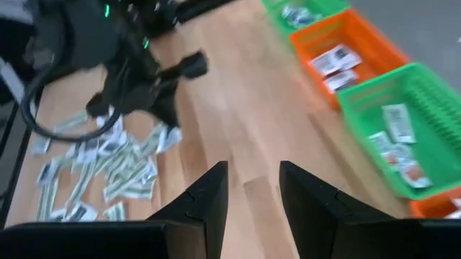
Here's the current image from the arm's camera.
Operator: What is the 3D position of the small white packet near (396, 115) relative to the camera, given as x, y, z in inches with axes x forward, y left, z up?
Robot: (12.7, -8.9, 0.8)
